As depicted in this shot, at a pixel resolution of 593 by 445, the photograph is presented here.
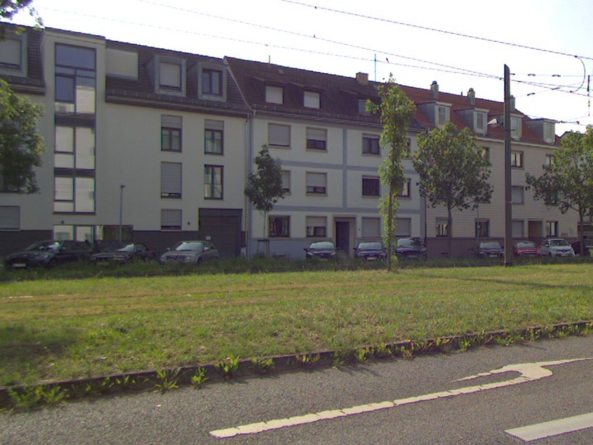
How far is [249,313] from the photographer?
929cm

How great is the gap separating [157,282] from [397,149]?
1008cm

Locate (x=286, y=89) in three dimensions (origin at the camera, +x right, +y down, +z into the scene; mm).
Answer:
(-589, -9373, 45405)

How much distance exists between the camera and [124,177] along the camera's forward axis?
38581 millimetres

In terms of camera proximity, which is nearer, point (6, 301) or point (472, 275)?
point (6, 301)

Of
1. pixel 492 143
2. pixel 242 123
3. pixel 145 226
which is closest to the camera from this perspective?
pixel 145 226

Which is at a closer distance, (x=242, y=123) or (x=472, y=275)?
(x=472, y=275)

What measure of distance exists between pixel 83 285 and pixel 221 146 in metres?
26.6

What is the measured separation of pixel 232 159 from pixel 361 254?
13.6 m

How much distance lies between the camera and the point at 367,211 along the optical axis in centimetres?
4590

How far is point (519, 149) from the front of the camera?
53.0 meters

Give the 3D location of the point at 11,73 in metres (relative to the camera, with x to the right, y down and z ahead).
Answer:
(-15.19, -7.77, 36.15)

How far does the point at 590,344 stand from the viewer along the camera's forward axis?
290 inches

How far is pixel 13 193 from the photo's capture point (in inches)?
1423

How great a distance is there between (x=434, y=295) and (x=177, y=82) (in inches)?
1283

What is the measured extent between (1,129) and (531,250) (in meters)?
30.0

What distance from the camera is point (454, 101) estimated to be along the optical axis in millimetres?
53993

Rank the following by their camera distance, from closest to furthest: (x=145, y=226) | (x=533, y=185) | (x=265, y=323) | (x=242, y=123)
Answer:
1. (x=265, y=323)
2. (x=145, y=226)
3. (x=242, y=123)
4. (x=533, y=185)

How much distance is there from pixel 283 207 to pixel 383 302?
3270cm

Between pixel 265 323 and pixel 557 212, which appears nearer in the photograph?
pixel 265 323

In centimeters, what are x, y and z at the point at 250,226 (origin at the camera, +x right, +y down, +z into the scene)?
(-290, 25, 4191)

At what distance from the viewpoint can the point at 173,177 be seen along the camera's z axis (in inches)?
1571

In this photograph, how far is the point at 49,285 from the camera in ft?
49.8
